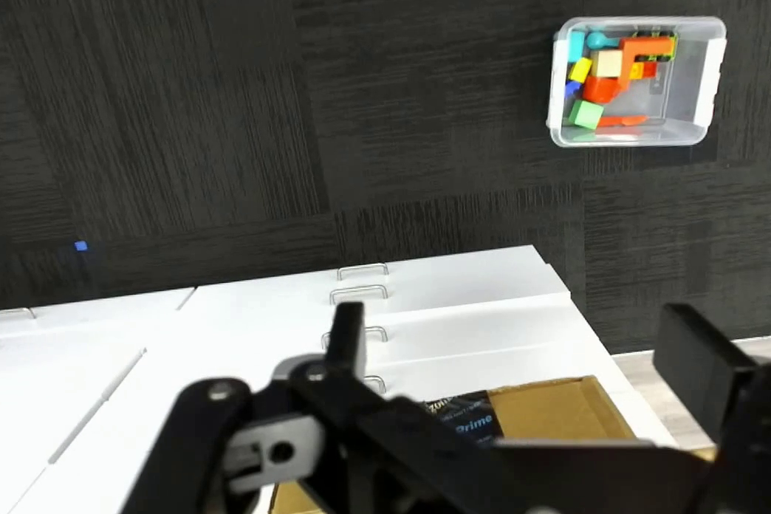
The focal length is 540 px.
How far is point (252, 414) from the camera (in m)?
0.109
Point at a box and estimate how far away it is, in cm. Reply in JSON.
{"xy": [671, 97], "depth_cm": 124.0}
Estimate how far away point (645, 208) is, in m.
1.356
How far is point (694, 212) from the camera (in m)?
1.368
